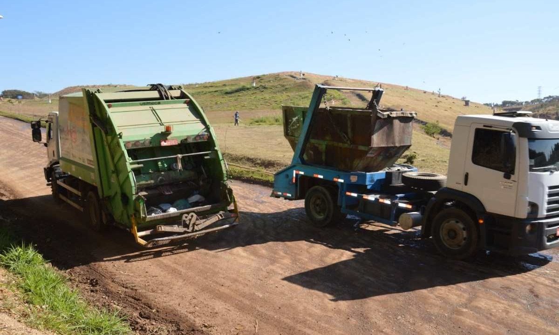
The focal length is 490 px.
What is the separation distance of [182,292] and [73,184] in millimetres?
5760

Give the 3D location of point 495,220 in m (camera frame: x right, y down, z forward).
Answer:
(3.71, 0.91, 8.42)

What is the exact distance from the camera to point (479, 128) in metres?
8.56

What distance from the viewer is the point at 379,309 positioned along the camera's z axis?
7.05 meters

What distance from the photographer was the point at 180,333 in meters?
6.36

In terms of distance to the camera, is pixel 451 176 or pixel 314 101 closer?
pixel 451 176

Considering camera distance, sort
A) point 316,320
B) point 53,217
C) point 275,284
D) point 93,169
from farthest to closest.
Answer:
point 53,217 → point 93,169 → point 275,284 → point 316,320

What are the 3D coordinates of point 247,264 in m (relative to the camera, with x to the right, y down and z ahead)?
(-0.58, 1.77, 8.95)

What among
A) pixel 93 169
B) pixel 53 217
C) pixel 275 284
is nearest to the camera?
pixel 275 284

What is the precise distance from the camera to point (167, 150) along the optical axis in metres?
10.3

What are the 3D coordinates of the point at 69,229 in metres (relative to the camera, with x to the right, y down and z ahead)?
(-4.81, 1.41, 11.23)

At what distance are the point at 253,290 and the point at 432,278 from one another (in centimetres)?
300

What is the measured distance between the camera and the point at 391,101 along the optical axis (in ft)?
173

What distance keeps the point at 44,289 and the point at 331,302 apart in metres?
4.28

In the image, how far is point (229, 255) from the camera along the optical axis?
373 inches

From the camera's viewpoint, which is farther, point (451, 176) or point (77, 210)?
point (77, 210)

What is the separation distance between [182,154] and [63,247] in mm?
3040

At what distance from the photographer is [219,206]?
1023cm

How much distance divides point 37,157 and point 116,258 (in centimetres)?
1443

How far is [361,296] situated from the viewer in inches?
296

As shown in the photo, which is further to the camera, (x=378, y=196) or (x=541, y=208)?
(x=378, y=196)

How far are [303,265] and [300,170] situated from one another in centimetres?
345

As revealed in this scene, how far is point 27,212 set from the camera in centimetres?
1270
